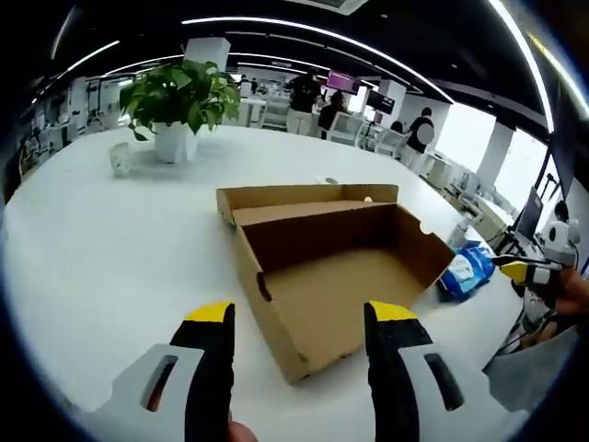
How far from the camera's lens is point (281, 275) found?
10.16 inches

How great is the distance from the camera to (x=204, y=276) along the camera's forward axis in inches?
8.91

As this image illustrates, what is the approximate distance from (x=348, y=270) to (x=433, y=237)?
159 millimetres

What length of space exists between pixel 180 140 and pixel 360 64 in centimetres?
644.3

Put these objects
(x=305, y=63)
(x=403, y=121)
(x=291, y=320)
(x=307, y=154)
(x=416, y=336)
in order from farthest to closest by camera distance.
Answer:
(x=403, y=121) > (x=305, y=63) > (x=307, y=154) > (x=291, y=320) > (x=416, y=336)

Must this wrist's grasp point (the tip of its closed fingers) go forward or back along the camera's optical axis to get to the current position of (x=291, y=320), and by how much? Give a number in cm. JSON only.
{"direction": "forward", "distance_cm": 8.2}

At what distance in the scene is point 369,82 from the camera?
5492 mm

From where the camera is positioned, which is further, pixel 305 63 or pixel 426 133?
pixel 305 63

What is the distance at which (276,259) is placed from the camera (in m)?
0.268

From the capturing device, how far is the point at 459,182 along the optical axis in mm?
3175

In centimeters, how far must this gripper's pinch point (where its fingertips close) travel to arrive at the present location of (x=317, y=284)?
14.4

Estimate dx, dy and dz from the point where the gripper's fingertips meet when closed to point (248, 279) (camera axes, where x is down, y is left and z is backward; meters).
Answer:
(0.011, 0.051, -0.064)

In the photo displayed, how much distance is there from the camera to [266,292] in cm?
15.4

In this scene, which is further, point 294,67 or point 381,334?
point 294,67

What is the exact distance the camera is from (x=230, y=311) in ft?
0.325

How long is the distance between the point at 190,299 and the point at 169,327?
47 mm

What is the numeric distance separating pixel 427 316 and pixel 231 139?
0.845m

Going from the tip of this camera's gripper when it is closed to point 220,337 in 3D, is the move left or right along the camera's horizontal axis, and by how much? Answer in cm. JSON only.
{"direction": "left", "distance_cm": 3.4}

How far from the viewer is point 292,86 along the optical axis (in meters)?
2.347

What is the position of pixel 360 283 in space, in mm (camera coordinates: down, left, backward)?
(97, -90, -277)

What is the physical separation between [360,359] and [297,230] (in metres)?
0.185

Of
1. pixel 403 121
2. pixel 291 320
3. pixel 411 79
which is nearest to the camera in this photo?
pixel 291 320

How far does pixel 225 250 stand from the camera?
0.272 metres

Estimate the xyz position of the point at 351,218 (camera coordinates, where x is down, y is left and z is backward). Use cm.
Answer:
(-0.1, -7.8, -29.7)

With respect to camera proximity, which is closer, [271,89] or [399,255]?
[399,255]

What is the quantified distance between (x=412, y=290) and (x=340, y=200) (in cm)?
26.7

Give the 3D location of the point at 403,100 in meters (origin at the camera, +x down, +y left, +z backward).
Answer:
(-4.179, -3.607, -5.226)
